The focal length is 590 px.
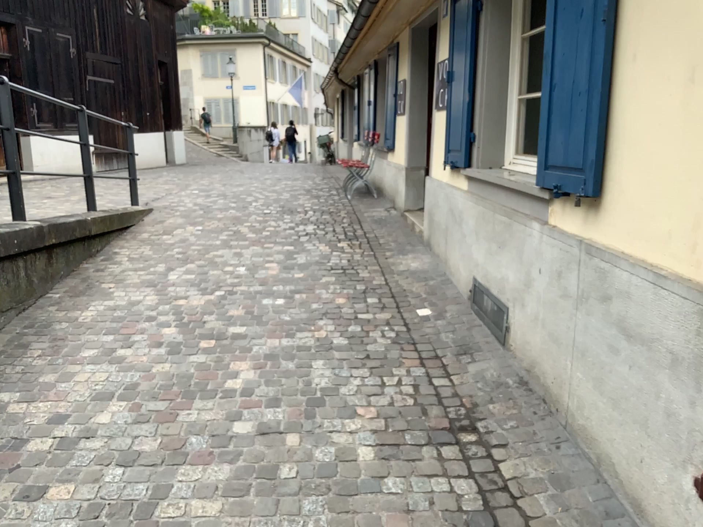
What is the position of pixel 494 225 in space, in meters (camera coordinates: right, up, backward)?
(0.86, 0.22, -3.40)

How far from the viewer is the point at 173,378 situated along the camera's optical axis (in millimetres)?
3041

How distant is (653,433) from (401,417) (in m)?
1.12

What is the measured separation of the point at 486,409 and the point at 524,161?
187cm

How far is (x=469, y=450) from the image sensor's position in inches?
96.3

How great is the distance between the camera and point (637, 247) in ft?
6.49

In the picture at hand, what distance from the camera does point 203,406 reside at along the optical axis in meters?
2.79

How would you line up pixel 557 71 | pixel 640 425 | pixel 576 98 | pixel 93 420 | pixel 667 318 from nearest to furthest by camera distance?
pixel 667 318 → pixel 640 425 → pixel 576 98 → pixel 557 71 → pixel 93 420

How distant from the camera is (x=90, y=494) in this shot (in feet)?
7.11

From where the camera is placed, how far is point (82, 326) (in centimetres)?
369

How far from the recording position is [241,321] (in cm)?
381

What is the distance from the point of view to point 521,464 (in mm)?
2336

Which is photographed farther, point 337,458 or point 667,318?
point 337,458

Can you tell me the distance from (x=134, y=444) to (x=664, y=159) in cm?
227

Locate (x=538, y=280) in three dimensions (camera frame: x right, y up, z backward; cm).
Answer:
(91, -8, -276)

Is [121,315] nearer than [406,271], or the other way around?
[121,315]

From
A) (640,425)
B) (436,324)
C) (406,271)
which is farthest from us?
(406,271)

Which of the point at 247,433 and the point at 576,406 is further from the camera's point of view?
the point at 247,433

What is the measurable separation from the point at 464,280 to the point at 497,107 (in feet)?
3.92

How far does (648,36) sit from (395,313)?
2.43 meters

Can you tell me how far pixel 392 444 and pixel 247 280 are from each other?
7.99ft

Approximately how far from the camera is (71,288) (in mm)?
4387

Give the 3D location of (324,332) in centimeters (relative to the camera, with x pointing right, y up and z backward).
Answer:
(-13, -43, -365)
